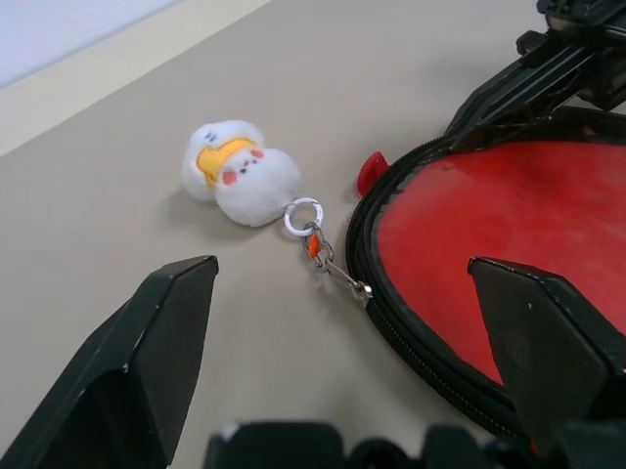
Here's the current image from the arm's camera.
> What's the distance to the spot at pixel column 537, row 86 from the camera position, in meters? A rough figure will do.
0.18 meters.
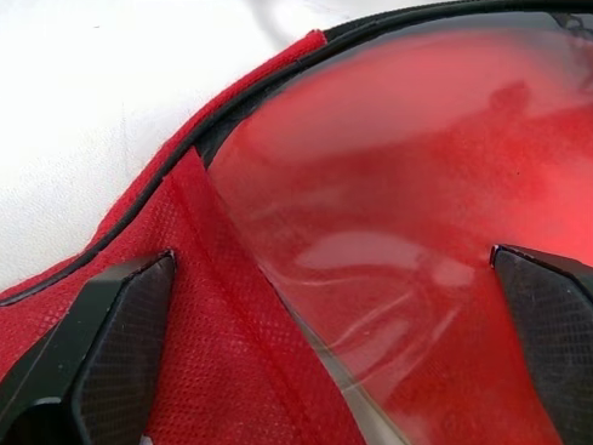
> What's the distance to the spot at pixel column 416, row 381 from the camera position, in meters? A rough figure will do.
0.09 meters.
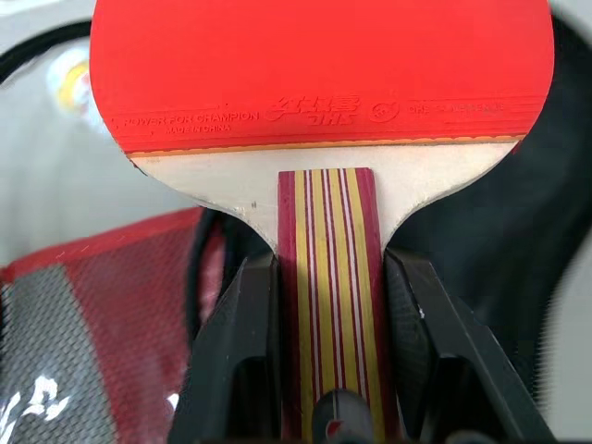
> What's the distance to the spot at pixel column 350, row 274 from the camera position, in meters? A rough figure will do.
0.08 meters.
